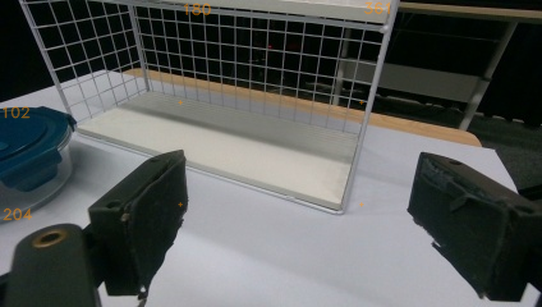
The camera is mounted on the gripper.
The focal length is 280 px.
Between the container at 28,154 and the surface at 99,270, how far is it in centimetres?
27.4 centimetres

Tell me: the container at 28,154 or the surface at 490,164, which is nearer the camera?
the container at 28,154

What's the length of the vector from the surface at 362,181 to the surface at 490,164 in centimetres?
20.1 centimetres

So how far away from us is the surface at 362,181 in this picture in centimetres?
35.0 centimetres

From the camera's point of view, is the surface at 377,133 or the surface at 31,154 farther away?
the surface at 377,133

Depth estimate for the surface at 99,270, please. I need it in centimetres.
6.2 centimetres

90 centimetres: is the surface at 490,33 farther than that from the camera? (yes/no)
yes

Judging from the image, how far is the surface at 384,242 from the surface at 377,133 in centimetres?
22.1 centimetres

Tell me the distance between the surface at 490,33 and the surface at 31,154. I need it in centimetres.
204.9 centimetres

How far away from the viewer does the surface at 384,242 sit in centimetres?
27.2 centimetres

